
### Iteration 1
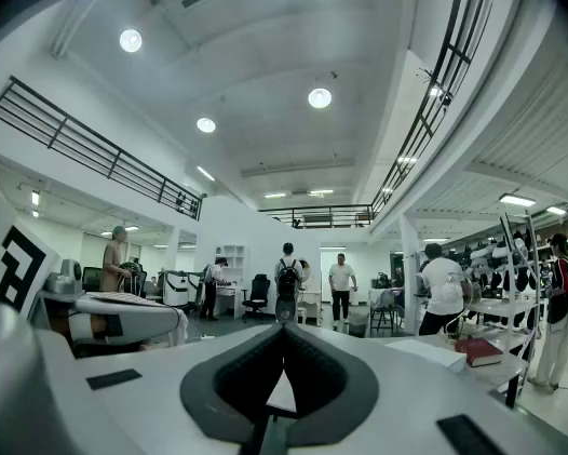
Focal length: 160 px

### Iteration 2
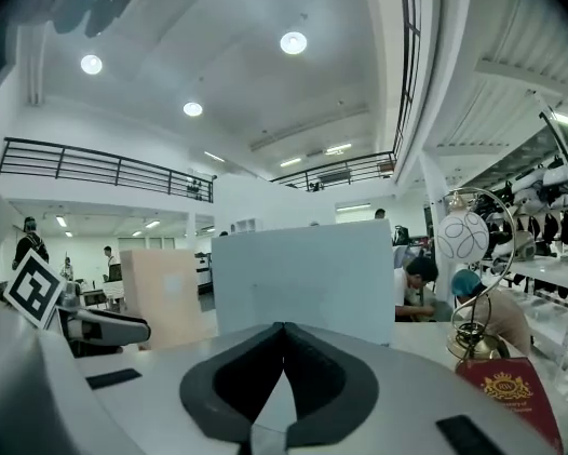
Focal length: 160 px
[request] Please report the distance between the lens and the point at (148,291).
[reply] 0.29 meters
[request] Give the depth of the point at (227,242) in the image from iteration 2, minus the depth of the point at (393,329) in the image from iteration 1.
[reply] -2.37 meters
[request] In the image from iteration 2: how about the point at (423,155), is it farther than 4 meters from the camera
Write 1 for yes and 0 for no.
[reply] 0
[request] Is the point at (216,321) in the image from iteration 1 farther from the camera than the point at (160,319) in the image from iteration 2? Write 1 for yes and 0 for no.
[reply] 1
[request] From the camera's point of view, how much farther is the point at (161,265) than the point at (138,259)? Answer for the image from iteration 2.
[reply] 0.07 meters
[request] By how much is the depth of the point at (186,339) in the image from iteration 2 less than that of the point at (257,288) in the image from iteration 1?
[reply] 3.60 meters
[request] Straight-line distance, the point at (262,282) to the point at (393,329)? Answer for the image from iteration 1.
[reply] 3.27 meters
